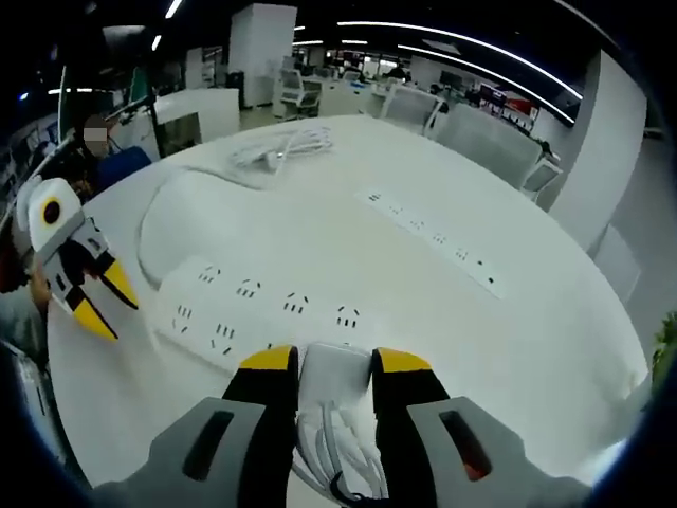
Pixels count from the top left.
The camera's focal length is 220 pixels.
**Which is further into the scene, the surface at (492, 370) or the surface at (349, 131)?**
the surface at (349, 131)

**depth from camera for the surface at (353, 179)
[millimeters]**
317 millimeters

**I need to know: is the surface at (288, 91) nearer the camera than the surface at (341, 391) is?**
no

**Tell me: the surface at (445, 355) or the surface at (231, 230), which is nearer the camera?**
the surface at (445, 355)

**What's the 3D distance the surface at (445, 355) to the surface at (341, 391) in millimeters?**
105 millimeters

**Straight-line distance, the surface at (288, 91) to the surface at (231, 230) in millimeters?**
3351 millimeters

